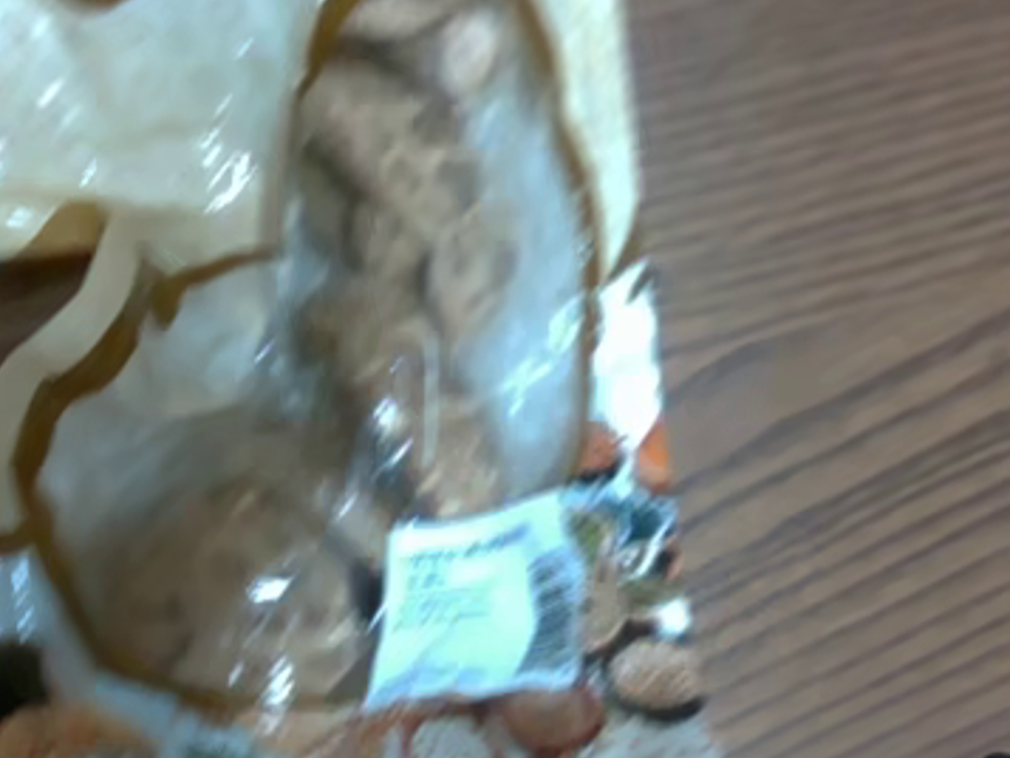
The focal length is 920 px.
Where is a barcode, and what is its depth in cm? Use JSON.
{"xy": [555, 578], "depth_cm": 17.2}
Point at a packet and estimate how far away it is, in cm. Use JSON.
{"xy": [278, 615], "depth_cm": 14.8}
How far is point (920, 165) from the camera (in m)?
0.21
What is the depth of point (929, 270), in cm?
20.8
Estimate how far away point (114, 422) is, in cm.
14.6
